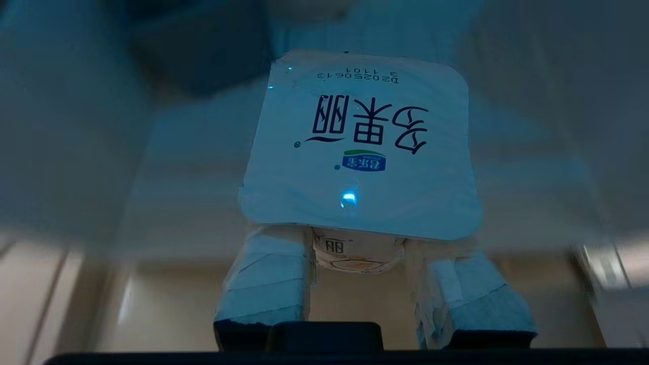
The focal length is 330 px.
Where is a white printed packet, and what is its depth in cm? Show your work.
Pixel: (359, 163)
Endpoints: (256, 134), (469, 154)
Span in the image = √((469 - 256)² + (154 - 134)²) = 214 px
Physical span ≈ 6.3 cm
Depth = focal length · physical span / span in the image = 330 · 6.3 / 214 = 9.7 cm
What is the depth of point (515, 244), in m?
0.194
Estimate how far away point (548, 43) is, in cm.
22.2
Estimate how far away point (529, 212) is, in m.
0.198
